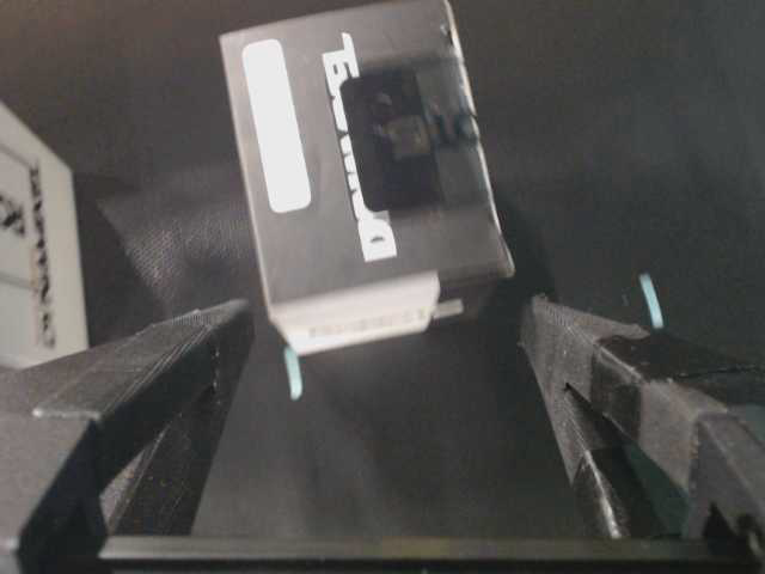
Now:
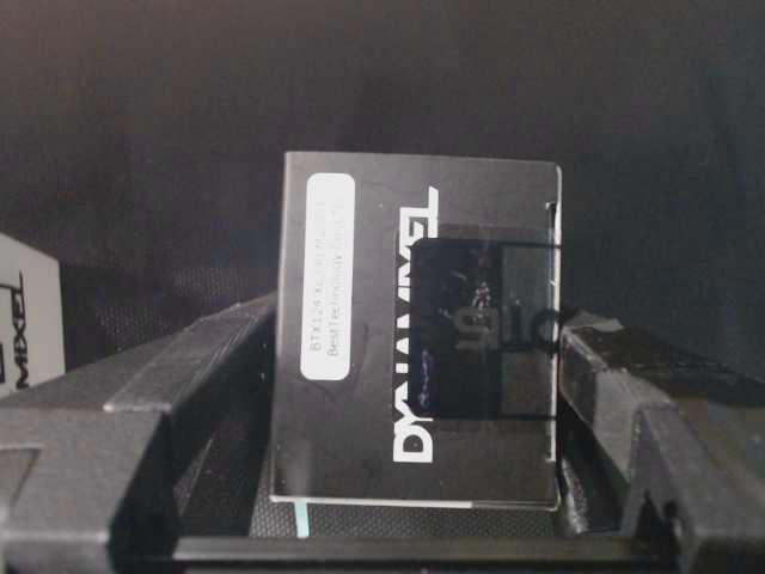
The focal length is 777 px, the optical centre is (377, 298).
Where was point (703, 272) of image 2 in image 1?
[633, 143]
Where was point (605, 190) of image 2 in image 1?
[539, 81]
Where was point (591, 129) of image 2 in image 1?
[522, 31]
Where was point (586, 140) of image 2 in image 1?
[518, 40]
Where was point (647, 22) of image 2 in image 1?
out of view
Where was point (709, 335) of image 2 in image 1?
[644, 197]
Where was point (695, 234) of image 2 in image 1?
[623, 112]
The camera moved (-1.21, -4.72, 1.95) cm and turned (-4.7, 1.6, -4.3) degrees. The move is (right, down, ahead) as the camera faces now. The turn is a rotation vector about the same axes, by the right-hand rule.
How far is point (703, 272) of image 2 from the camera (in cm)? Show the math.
Same point in image 1: (633, 143)
Lens distortion: small
Without the rotation = (633, 143) rotated by (4.7, -1.6, 4.3) degrees = (627, 96)
Shift in y = 96 - 272 = -176 px
Pixels from centre = 96 - 298 = -202 px
Depth = (focal length * move down - pixels from centre * move ahead) / shift = (777 * (-4.72) - (-202) * 1.95) / (-176) = (-3667.44 - (-393.9)) / (-176) = -3273.54 / (-176) = 18.6 cm
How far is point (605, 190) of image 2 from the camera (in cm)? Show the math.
Same point in image 1: (539, 81)
Lens distortion: small
Without the rotation = (539, 81) rotated by (4.7, -1.6, 4.3) degrees = (539, 24)
Shift in y = 24 - 190 = -166 px
Pixels from centre = 24 - 298 = -274 px
Depth = (focal length * move down - pixels from centre * move ahead) / shift = (777 * (-4.72) - (-274) * 1.95) / (-166) = (-3667.44 - (-534.3)) / (-166) = -3133.14 / (-166) = 18.9 cm
